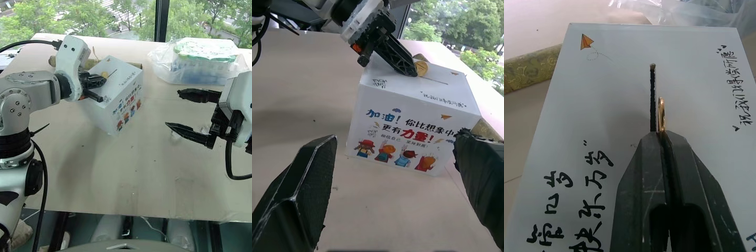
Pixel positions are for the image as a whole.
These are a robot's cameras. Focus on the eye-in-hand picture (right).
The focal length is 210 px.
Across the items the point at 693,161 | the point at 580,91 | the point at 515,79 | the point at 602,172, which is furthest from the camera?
the point at 515,79

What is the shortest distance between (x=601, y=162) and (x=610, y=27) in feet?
0.365

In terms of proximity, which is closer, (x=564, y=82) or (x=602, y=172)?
(x=602, y=172)

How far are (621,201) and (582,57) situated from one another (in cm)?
11.8

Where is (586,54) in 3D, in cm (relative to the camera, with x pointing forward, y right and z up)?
(15.1, -3.1, 5.1)

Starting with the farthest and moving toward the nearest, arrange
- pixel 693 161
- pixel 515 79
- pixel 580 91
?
1. pixel 515 79
2. pixel 580 91
3. pixel 693 161

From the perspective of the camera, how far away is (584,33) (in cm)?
16.3

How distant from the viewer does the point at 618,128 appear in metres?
0.120

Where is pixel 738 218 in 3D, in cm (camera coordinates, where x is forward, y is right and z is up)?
(9.6, 5.2, -4.5)

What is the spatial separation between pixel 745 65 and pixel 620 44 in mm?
94

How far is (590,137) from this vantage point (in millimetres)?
117

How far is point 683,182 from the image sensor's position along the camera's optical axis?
2.47 inches

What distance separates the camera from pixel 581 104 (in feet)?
0.420

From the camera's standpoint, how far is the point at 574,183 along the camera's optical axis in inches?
4.12

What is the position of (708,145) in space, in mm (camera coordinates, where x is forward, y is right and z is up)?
(117, 45, -11)

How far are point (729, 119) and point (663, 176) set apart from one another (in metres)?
0.081

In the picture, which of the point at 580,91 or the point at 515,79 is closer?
the point at 580,91

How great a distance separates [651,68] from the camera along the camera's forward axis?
14.0 centimetres

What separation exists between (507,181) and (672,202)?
0.849 ft

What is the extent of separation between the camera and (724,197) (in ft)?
0.195

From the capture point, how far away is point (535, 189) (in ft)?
0.342

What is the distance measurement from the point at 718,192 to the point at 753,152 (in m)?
0.070

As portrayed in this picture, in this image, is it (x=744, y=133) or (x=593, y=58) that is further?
(x=593, y=58)
